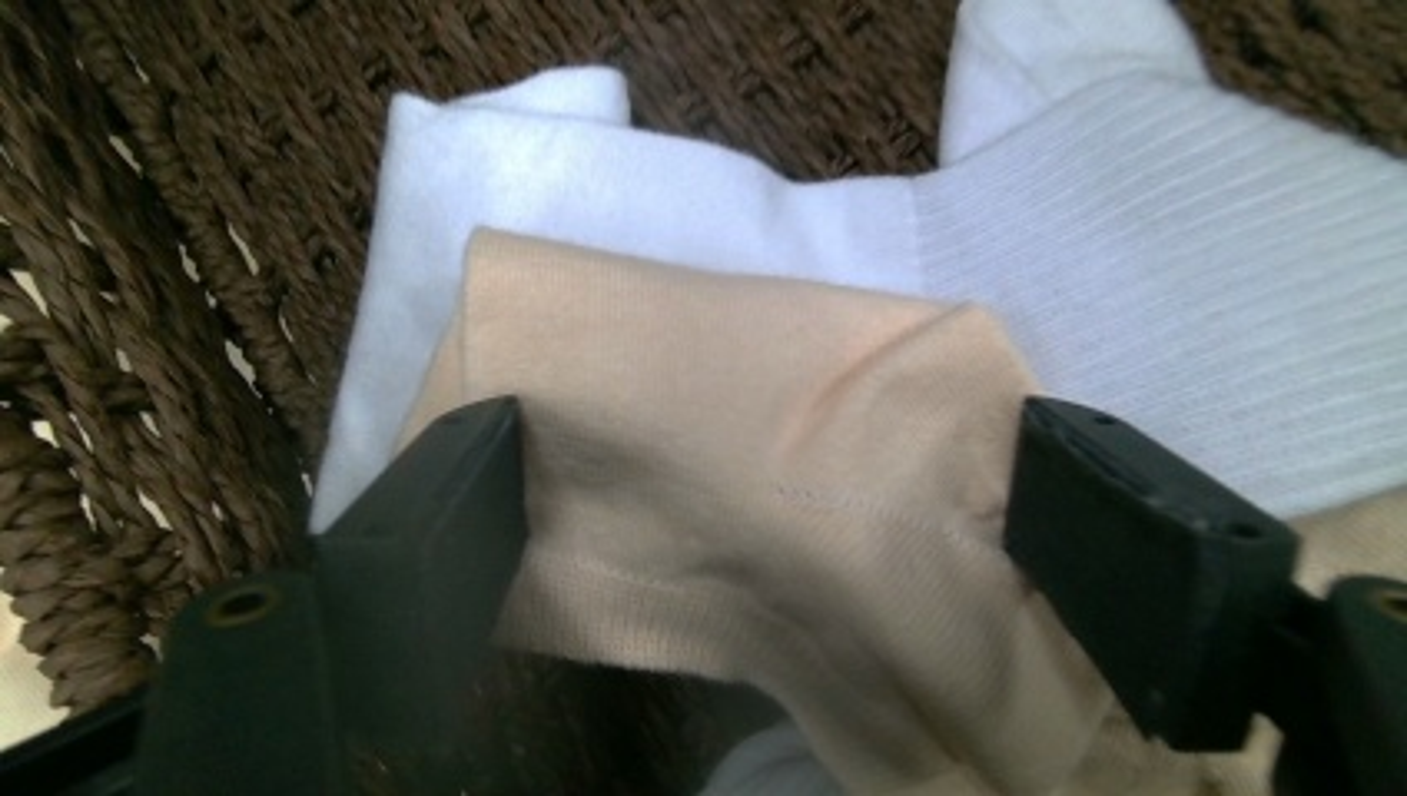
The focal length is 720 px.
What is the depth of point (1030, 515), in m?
0.08
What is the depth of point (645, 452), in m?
0.10
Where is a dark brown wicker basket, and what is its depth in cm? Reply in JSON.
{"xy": [197, 107], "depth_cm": 15.5}
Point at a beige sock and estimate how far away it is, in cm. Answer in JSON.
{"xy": [768, 419], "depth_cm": 9.7}
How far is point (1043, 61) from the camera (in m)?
0.12
